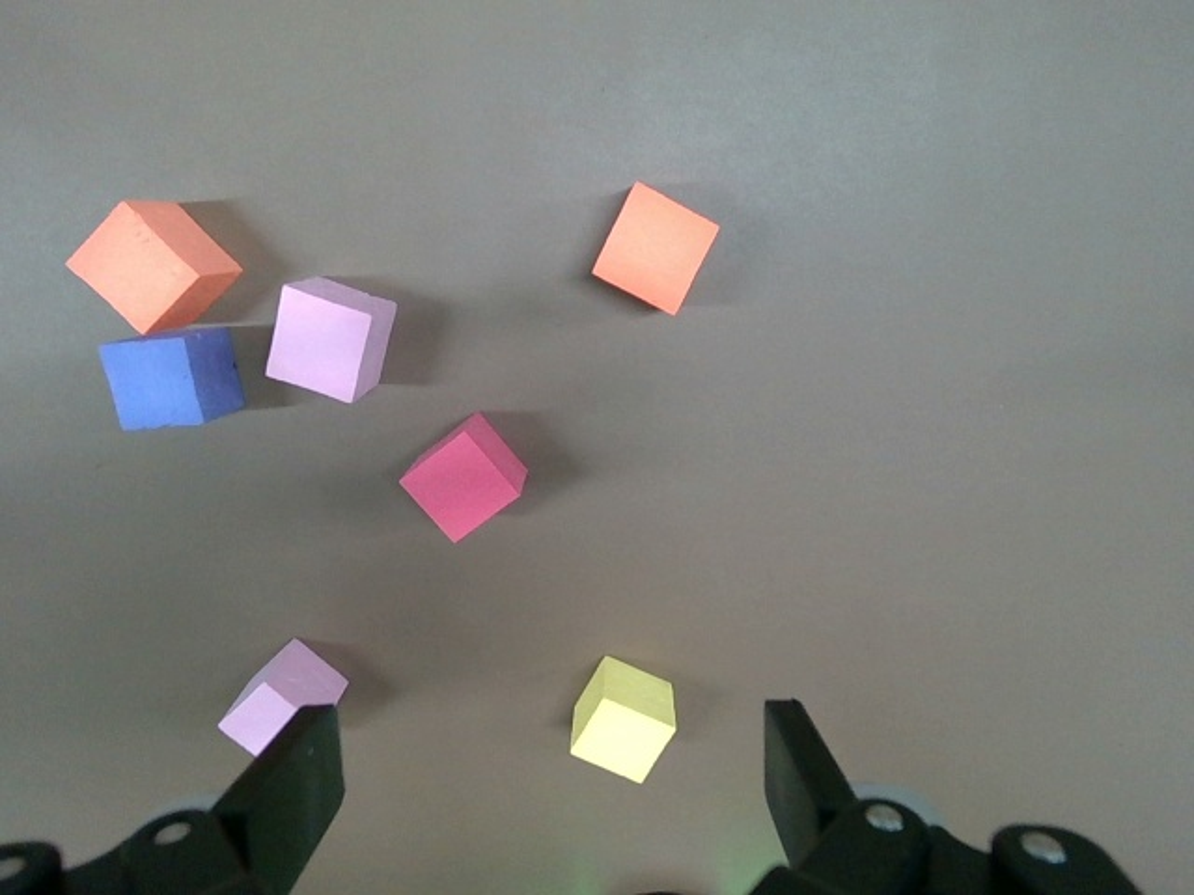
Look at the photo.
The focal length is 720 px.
### How broad is the pink block at column 471, row 474? Reply in plain English.
7.3 cm

### What's the camera depth reading for the pink block at column 471, row 474? Reply in plain English.
Looks like 49.1 cm.

### distance from the pale purple foam cube at column 295, row 679 to the pink block at column 471, row 474? Reply in plain English.
Straight line: 24.2 cm.

